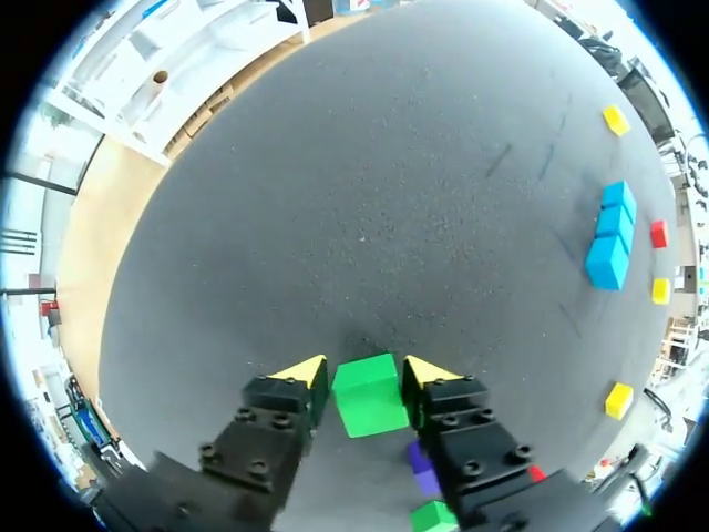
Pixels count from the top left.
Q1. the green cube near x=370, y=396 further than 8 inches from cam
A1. No.

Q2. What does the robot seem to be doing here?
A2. Picking up or placing a block

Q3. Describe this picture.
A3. A wide-angle view shows a black two-fingered gripper around a green cube over a dark grey surface, with blue, yellow, red, purple and green blocks scattered about and a bright, cluttered room beyond.

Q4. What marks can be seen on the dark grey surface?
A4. Dark scuffs and small specks

